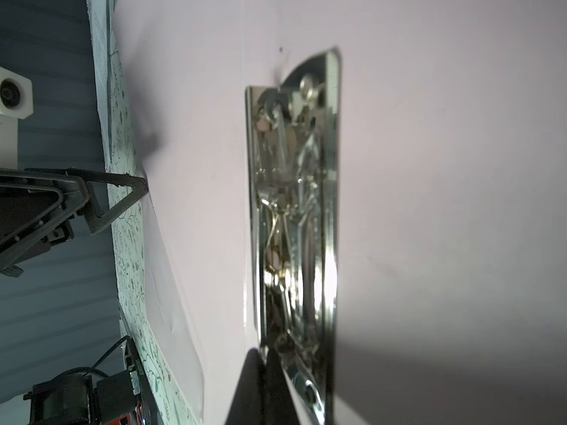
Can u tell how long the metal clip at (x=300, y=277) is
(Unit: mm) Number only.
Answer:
95
